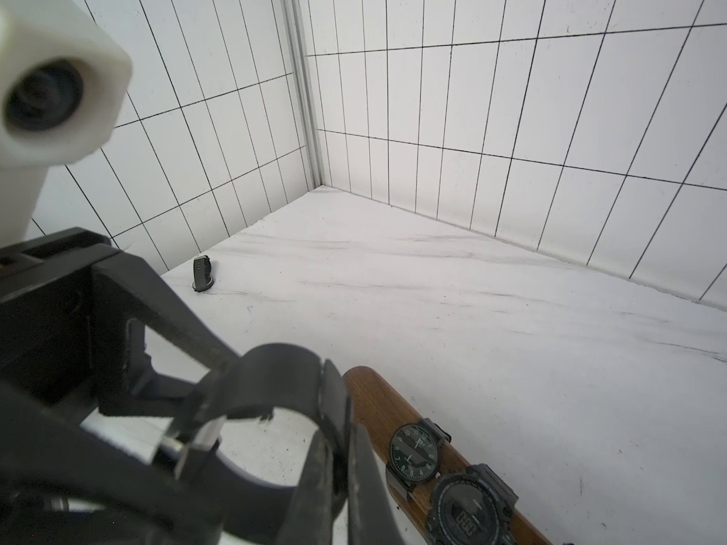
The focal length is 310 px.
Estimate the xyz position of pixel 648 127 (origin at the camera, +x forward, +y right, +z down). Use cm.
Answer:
(43.0, 36.8, -17.6)

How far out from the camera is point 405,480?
24.4 centimetres

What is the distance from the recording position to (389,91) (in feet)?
2.101

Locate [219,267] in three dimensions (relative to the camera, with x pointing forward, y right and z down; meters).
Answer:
(0.626, -0.310, -0.010)

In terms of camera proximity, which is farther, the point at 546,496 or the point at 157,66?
the point at 157,66

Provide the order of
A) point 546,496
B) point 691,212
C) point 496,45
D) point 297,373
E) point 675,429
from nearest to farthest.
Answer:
point 297,373 < point 546,496 < point 675,429 < point 691,212 < point 496,45

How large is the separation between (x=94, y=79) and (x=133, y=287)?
0.071 m

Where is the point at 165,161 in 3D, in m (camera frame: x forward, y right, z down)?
(0.614, -0.423, -0.220)

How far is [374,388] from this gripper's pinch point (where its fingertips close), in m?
0.218

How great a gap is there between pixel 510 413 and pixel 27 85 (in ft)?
1.425

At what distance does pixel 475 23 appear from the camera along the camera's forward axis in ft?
1.622

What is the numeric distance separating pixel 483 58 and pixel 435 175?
0.204 metres

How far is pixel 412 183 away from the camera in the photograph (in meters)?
0.706

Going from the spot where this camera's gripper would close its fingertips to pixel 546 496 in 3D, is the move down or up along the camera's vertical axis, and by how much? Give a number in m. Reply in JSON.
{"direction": "down", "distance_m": 0.149}

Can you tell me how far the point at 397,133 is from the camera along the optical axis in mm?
675

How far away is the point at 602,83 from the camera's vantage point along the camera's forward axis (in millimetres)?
438

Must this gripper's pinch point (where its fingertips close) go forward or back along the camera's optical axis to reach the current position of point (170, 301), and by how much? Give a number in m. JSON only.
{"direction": "forward", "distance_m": 0.025}

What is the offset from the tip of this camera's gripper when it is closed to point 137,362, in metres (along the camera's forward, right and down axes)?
(0.033, -0.093, -0.013)

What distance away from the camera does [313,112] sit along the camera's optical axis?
0.813m

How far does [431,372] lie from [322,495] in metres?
0.371

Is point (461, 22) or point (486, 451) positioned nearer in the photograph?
point (486, 451)

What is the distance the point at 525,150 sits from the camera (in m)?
0.532

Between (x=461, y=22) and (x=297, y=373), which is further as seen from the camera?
(x=461, y=22)

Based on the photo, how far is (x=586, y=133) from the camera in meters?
0.473

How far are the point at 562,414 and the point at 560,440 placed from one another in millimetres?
31

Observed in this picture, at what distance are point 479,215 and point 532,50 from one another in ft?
0.846

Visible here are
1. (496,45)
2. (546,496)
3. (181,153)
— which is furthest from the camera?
(181,153)
